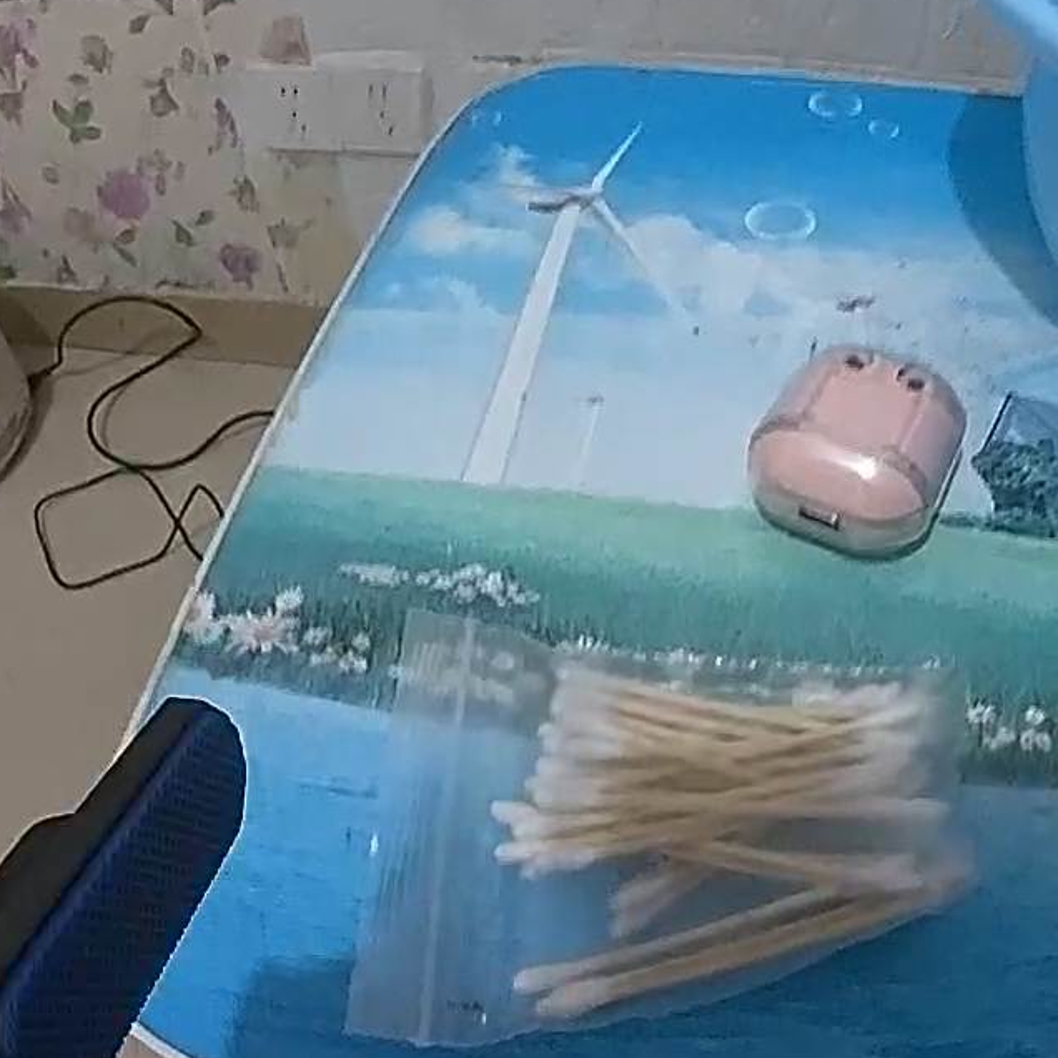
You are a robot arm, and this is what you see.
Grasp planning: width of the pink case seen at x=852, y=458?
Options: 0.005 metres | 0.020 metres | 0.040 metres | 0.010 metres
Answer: 0.040 metres
